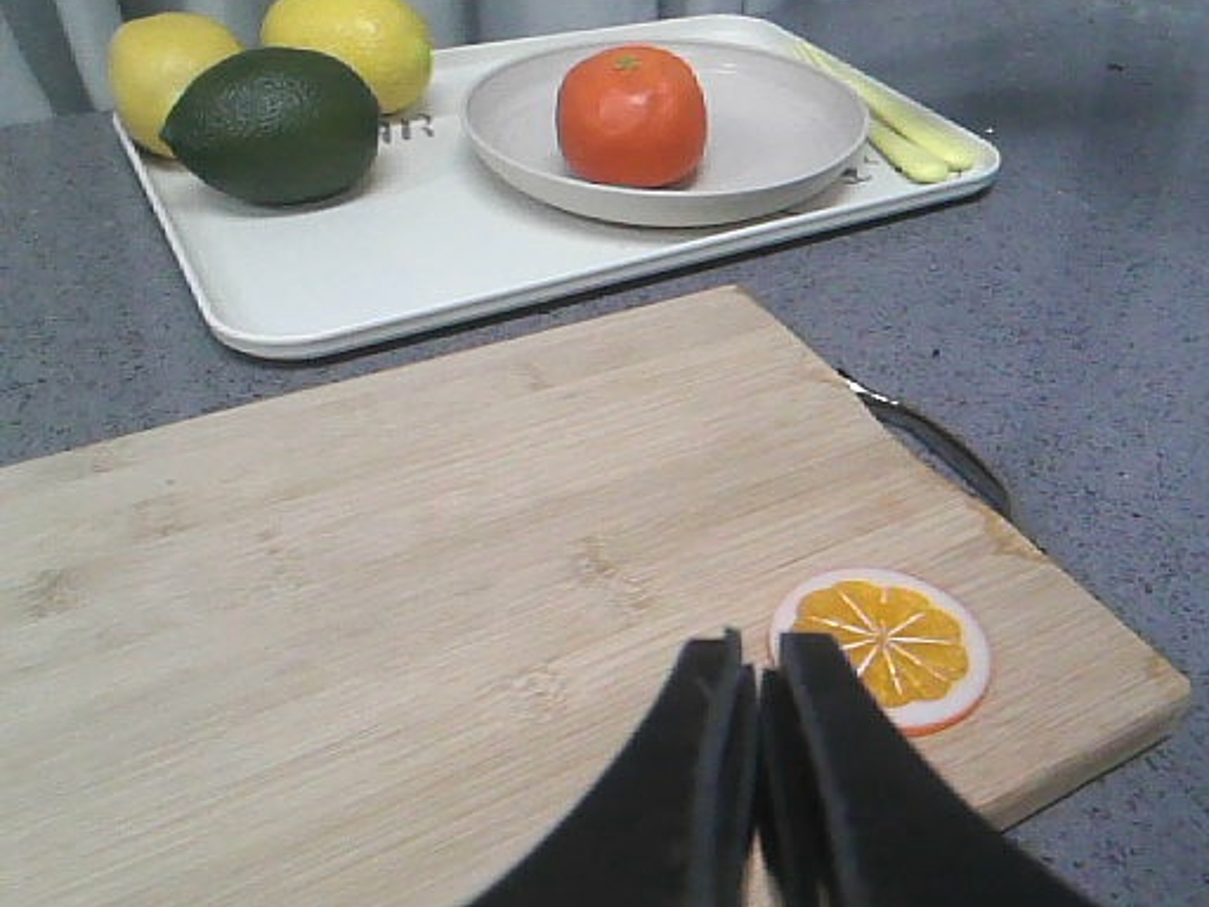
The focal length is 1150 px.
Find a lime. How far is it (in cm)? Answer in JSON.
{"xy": [275, 128], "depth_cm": 48.2}
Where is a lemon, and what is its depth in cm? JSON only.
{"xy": [355, 22], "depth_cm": 56.1}
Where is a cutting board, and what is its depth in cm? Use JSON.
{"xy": [343, 631], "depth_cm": 30.7}
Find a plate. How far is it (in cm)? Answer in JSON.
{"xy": [785, 124], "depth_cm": 62.6}
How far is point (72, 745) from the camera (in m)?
0.27
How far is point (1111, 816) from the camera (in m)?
0.29
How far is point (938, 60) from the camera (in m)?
0.74
